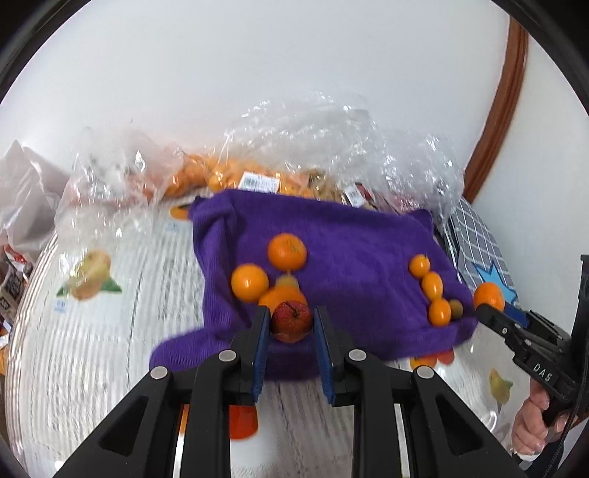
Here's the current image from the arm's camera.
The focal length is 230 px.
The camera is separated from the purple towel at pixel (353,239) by 320 millimeters.
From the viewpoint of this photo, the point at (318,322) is 102 millimeters away.
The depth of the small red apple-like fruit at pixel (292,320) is 109 millimeters.
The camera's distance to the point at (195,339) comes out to 135 millimeters.
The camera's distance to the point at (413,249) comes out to 340 millimeters.
